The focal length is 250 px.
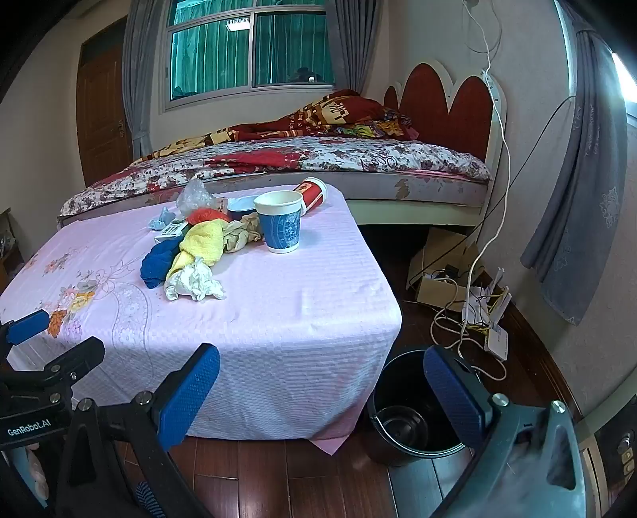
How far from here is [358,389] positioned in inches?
13.51

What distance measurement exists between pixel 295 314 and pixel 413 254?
1029mm

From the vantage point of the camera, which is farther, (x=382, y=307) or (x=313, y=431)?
(x=313, y=431)

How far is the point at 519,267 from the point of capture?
749mm

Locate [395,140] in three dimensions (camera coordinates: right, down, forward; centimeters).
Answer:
(44.3, -79.6, 125.3)

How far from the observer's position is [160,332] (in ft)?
0.817

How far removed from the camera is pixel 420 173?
0.780 meters

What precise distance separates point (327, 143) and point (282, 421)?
1.021 m

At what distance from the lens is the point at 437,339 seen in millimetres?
771

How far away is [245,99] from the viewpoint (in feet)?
5.406

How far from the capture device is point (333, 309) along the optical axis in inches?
11.10

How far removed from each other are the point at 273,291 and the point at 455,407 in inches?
10.27

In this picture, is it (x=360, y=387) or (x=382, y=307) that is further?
(x=360, y=387)

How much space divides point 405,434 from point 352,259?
50.4 cm

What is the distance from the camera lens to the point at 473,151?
2.793ft

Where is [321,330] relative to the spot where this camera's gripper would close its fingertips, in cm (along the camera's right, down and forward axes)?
(0.0, 2.5, 13.4)

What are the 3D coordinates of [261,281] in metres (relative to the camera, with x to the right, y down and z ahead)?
(-0.080, 0.009, 0.325)

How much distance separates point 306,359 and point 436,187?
2.657 feet

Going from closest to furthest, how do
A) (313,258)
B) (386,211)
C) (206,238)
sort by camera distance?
1. (206,238)
2. (313,258)
3. (386,211)

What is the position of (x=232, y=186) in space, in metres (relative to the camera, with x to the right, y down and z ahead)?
(-0.278, -0.279, 0.706)

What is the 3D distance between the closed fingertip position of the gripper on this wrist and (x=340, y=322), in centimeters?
14.1

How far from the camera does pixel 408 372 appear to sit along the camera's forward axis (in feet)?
1.641

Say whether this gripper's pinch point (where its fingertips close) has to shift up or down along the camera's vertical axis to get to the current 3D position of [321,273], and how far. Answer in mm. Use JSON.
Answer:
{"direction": "up", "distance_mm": 38}

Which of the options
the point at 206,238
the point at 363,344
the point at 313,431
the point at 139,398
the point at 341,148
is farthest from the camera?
the point at 341,148

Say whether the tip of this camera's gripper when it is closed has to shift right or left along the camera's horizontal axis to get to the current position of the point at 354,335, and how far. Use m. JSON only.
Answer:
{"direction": "right", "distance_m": 0.036}

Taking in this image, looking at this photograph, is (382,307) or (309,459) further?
(309,459)

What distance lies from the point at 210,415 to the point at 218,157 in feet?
2.451
